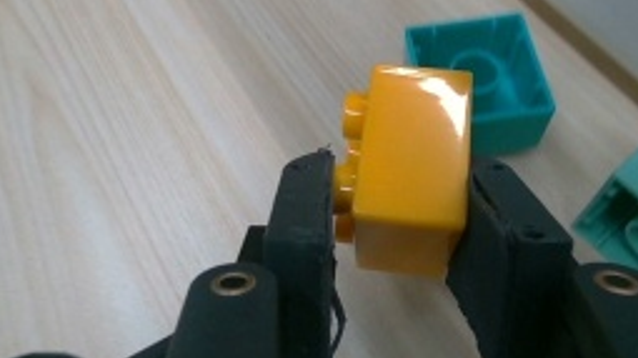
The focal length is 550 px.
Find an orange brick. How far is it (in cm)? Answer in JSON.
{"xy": [411, 166], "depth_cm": 9.2}
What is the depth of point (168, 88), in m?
0.17
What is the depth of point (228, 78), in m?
0.17
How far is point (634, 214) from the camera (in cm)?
12.0
